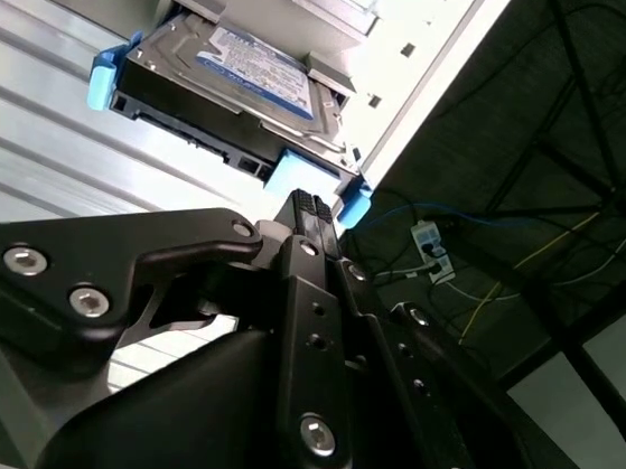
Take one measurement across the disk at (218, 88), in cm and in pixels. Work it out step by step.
Actual size ≈ 9.5 cm
Edges: (136, 50), (348, 150)
Size in the image = √((348 - 136)² + (150 - 50)²) = 234 px
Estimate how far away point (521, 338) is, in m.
1.574
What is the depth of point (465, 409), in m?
0.101
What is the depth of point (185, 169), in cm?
35.1
